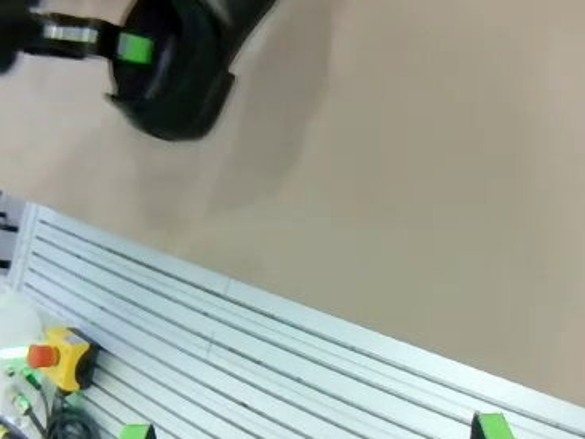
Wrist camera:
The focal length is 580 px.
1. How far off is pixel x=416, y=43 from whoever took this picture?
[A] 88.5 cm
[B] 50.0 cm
[B] 50.0 cm
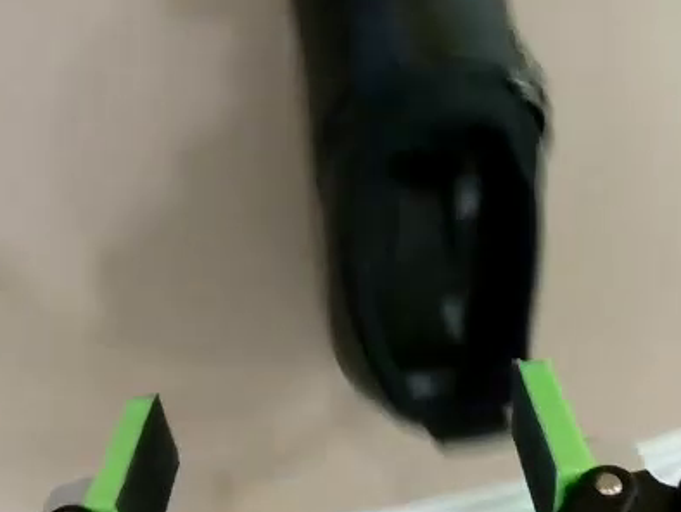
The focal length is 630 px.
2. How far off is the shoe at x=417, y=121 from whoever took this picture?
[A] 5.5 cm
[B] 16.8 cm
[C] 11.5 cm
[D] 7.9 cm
[B] 16.8 cm
